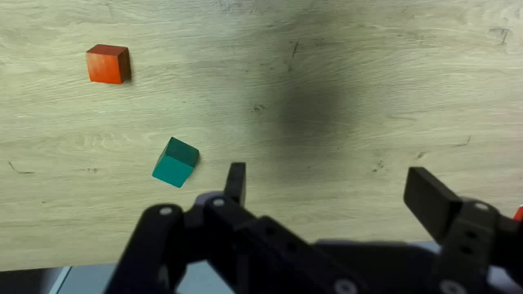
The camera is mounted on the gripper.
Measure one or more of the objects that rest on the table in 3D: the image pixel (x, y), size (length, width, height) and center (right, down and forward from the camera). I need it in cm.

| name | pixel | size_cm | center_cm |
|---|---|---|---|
| orange cube | [107, 64] | [4.6, 4.2, 3.0] | [-19.7, -11.0, 39.4] |
| teal cube | [177, 161] | [5.3, 5.1, 4.6] | [-13.5, 2.2, 47.7] |

